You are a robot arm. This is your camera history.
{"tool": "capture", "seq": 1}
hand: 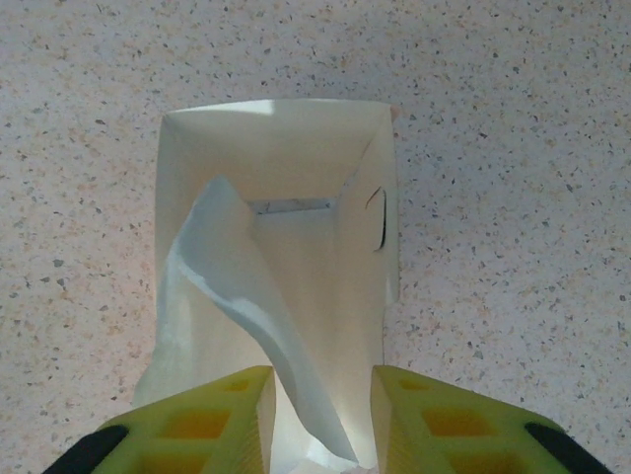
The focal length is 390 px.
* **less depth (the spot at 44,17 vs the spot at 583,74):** the spot at 44,17
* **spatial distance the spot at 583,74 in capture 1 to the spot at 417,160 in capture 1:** 119 millimeters
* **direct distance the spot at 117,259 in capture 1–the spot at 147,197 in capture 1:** 32 millimeters
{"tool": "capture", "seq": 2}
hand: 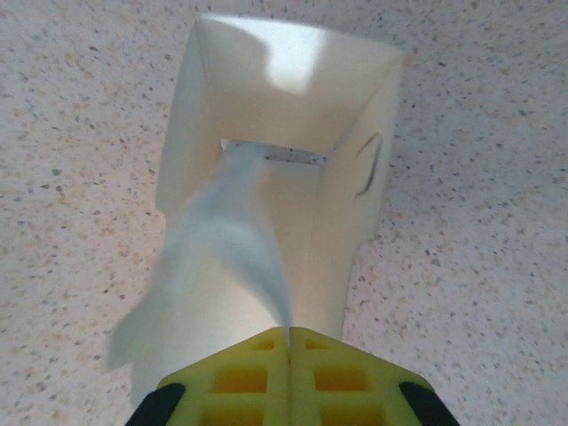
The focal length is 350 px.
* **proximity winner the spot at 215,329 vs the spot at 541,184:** the spot at 215,329
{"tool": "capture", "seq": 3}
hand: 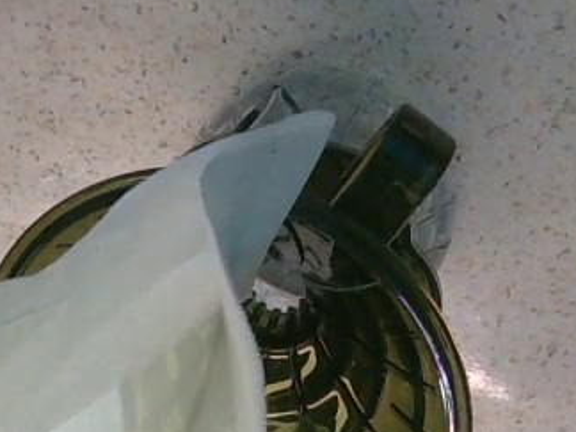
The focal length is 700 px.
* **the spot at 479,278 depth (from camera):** 300 millimeters
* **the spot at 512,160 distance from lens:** 284 millimeters
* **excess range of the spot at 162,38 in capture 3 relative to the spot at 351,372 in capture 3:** 117 millimeters
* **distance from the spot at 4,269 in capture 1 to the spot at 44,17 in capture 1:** 124 millimeters
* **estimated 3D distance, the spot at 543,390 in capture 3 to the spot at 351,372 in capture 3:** 167 millimeters
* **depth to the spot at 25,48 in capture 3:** 307 millimeters
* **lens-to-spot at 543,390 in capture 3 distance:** 308 millimeters
